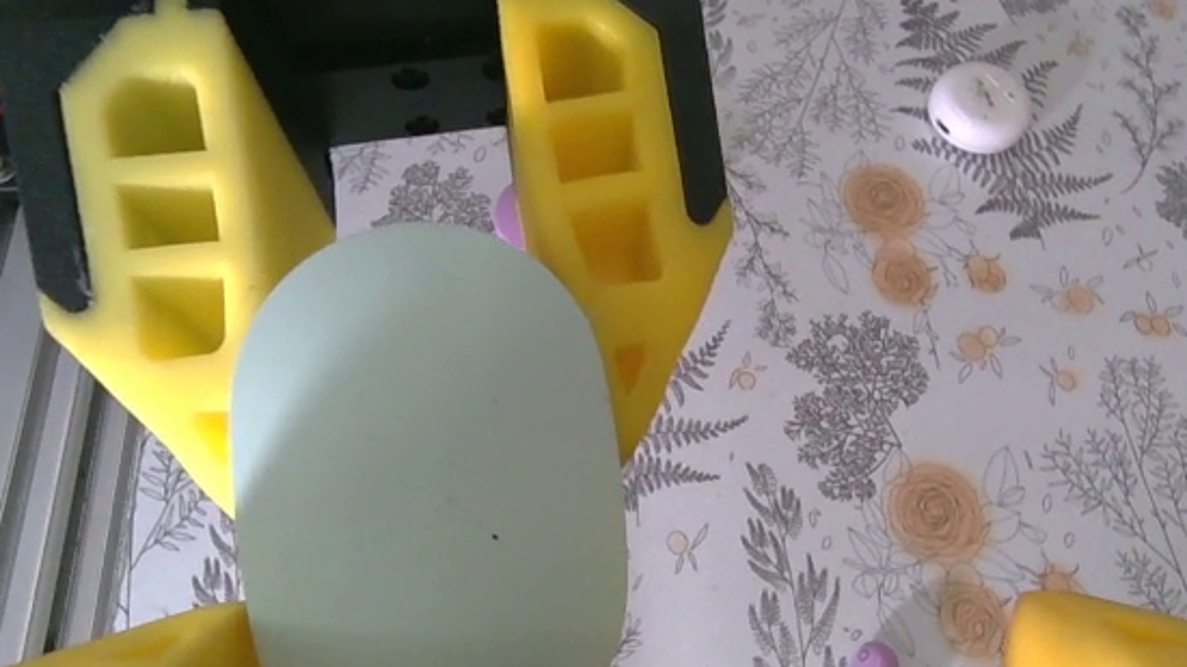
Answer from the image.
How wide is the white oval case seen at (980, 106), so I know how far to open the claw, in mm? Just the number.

48

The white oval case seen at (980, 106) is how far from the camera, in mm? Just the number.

401

